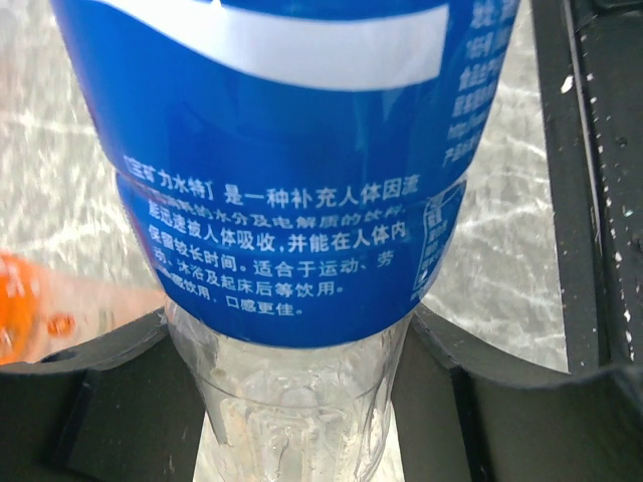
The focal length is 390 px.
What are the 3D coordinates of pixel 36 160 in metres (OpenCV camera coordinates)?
(-0.321, -0.094, 0.440)

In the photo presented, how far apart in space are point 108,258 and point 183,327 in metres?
0.332

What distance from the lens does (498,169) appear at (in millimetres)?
296

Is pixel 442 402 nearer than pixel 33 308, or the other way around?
pixel 442 402

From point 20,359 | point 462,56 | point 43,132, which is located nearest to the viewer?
point 462,56

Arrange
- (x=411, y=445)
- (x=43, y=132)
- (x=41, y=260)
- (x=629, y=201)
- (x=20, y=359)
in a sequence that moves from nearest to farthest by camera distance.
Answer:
(x=411, y=445) → (x=20, y=359) → (x=629, y=201) → (x=41, y=260) → (x=43, y=132)

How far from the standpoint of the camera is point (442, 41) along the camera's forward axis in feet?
0.148

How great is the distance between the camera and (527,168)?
29.1 cm

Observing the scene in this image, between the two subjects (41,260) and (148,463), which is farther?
(41,260)

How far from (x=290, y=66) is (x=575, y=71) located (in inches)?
13.99

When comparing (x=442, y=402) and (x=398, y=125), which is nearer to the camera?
(x=398, y=125)

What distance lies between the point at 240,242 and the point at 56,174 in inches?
18.49

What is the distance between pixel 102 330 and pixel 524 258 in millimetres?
273

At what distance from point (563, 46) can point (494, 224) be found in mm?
167

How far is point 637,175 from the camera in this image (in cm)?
26.8

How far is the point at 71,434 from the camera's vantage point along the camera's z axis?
59mm

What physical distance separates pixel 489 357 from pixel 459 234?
22.5cm

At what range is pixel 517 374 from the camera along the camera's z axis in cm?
6.8

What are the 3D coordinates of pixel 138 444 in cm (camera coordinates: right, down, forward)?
(-3.7, 4.0, 7.8)

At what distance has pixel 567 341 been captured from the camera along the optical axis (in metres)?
0.255

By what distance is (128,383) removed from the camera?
7.4cm

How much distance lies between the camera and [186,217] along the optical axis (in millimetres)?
53

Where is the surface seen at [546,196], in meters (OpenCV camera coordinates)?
(0.163, -0.034, 0.281)
